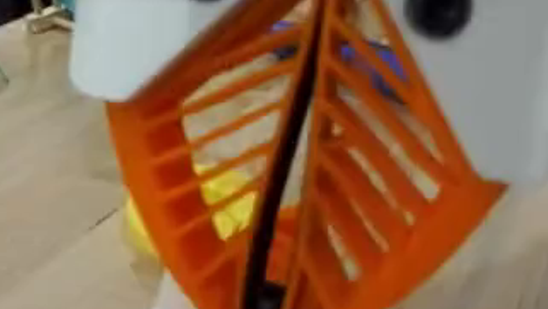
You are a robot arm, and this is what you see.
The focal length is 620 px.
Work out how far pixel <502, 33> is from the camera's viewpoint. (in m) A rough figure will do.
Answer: about 0.12 m
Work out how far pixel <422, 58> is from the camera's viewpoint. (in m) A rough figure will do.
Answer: about 0.12 m
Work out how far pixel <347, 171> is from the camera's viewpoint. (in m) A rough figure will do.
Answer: about 0.14 m
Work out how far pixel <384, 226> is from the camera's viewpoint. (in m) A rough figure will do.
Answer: about 0.14 m
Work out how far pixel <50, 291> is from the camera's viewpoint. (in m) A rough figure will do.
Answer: about 0.38 m
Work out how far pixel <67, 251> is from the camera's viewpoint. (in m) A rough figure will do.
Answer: about 0.41 m
